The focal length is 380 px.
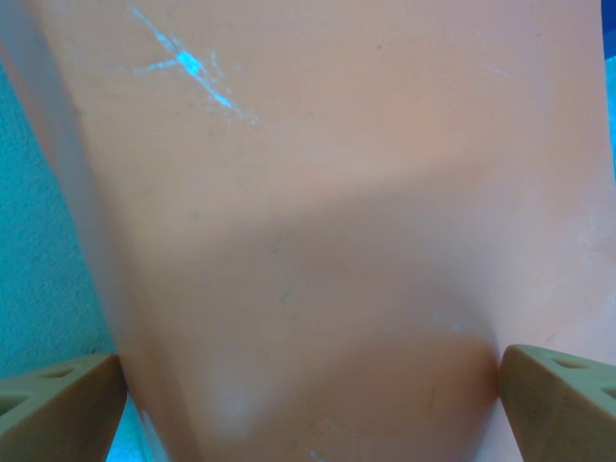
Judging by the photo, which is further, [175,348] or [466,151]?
[466,151]

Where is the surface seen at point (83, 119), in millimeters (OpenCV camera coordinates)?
(-40, -20, 67)

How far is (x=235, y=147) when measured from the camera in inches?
2.97

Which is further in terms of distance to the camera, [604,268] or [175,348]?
[604,268]

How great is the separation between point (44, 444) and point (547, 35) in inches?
6.11

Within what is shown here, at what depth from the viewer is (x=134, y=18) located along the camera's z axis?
0.068 m

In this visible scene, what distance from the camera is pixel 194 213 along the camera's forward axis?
0.241 feet

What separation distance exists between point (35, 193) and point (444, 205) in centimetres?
10.4

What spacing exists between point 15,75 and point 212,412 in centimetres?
8.9

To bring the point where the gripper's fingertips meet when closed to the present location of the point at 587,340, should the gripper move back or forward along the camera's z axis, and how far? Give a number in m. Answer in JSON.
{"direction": "forward", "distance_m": 0.026}

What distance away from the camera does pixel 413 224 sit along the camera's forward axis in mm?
92

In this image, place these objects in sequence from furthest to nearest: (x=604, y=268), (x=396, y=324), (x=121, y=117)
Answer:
1. (x=604, y=268)
2. (x=396, y=324)
3. (x=121, y=117)

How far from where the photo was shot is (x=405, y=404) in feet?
0.304

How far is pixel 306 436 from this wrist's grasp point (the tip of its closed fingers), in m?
0.016

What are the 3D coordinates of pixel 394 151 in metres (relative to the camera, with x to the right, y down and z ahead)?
(0.021, -0.018, 0.089)

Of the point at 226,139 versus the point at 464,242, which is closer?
the point at 226,139

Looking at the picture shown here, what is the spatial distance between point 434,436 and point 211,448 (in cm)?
5.8

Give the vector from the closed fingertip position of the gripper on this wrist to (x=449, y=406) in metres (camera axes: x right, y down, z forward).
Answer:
(0.038, 0.013, 0.004)

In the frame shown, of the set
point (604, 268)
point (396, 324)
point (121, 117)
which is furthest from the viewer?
point (604, 268)

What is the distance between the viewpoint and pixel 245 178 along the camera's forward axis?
0.077 metres

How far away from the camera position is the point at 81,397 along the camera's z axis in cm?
7.8

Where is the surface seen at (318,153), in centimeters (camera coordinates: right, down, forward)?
(0.3, -1.6, 8.2)

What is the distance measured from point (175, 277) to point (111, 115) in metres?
0.032

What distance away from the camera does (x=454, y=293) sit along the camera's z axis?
0.097 metres

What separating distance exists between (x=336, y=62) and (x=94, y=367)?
0.087m

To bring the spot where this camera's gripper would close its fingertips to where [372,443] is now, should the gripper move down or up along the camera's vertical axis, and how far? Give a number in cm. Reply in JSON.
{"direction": "down", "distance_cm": 1.7}

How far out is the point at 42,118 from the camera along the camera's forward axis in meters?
0.090
